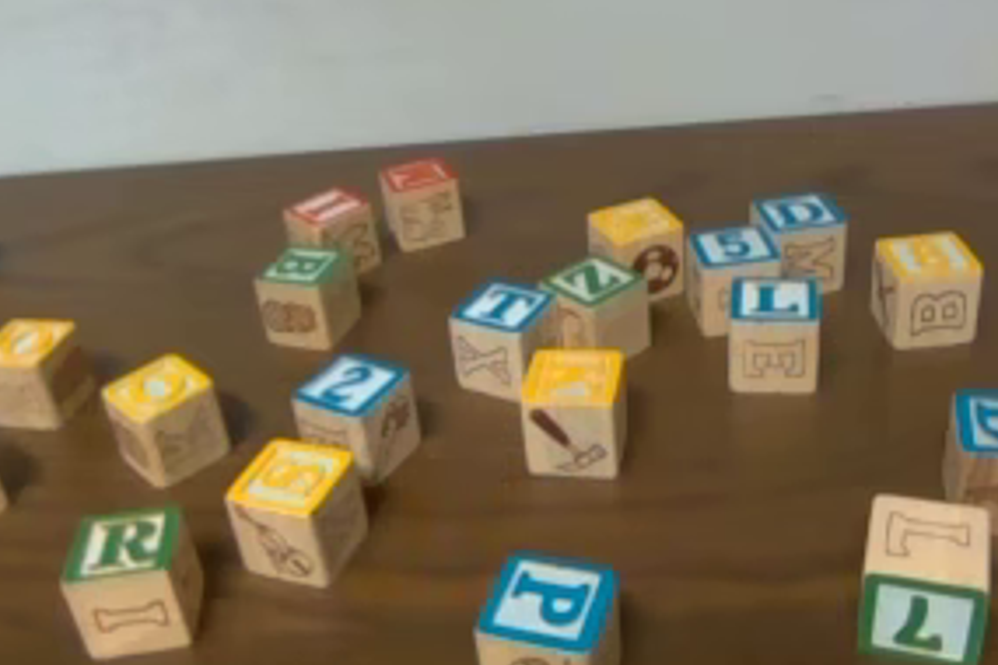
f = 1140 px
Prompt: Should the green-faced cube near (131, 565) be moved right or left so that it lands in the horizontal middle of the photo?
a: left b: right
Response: b

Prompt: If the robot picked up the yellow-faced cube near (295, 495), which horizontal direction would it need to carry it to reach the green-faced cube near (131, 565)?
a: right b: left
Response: b

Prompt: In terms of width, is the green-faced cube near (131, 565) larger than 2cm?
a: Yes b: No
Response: a

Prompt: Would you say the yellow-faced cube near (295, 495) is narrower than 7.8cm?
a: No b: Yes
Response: b

